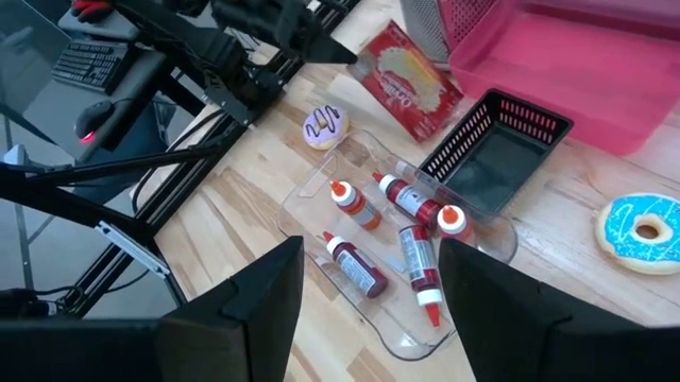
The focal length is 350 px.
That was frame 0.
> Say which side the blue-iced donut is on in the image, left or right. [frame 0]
right
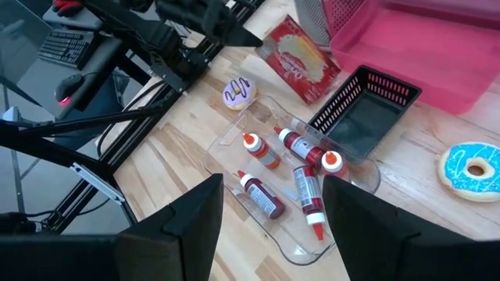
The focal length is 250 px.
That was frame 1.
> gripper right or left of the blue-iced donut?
left
